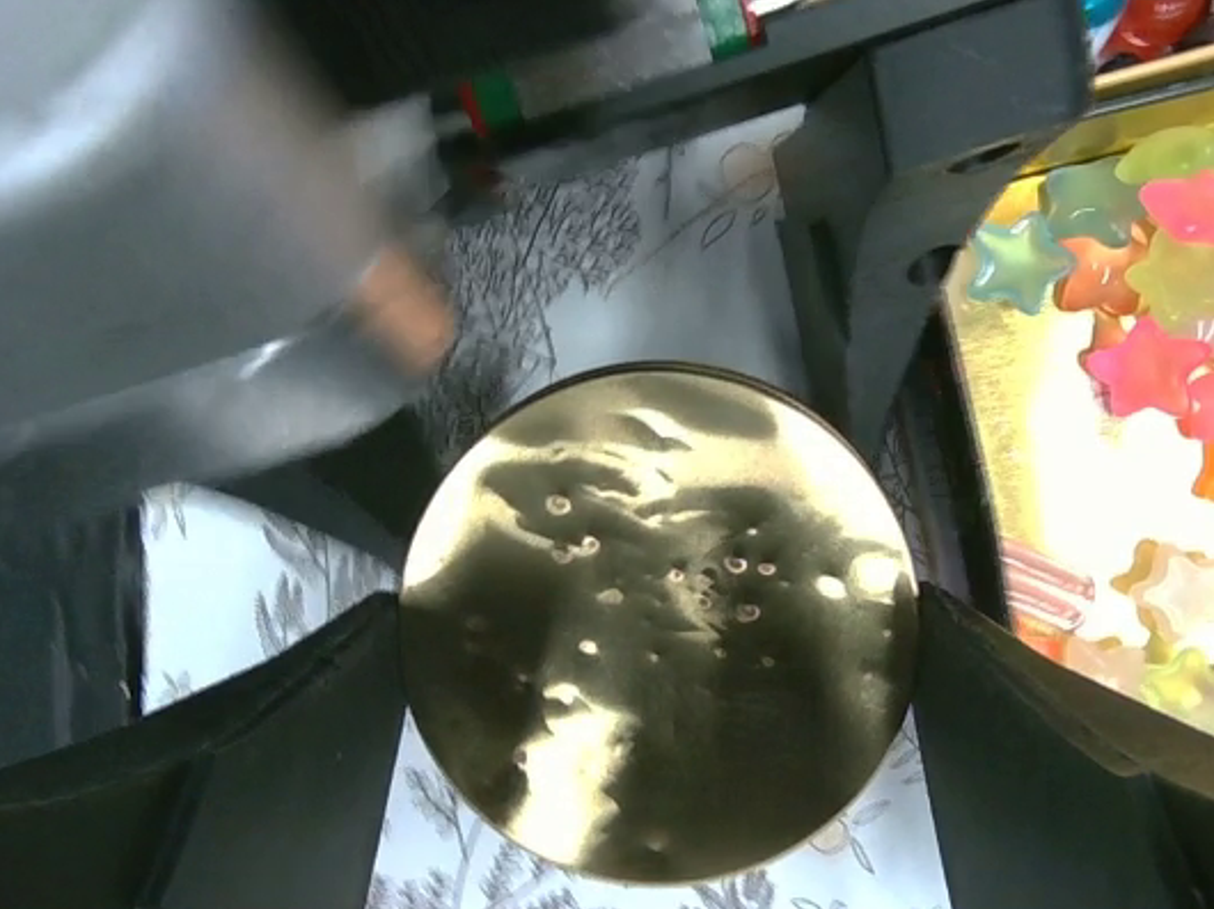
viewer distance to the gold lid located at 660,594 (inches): 5.4
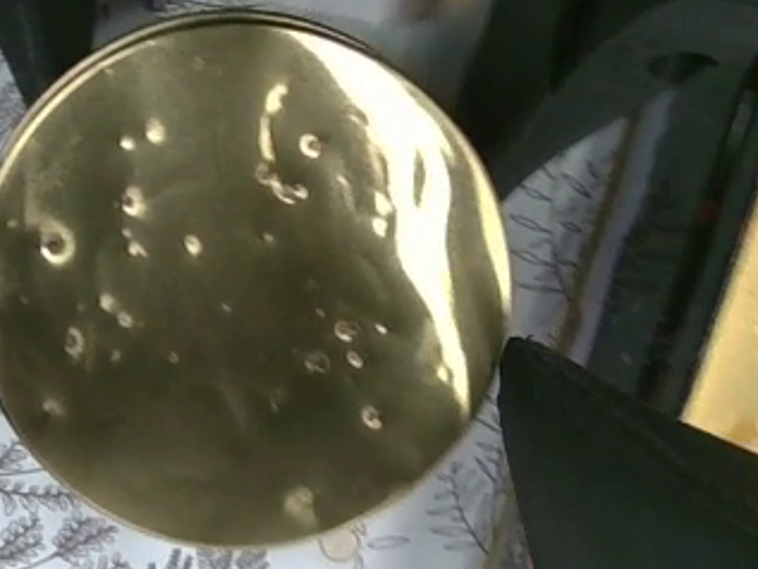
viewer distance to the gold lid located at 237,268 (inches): 5.5
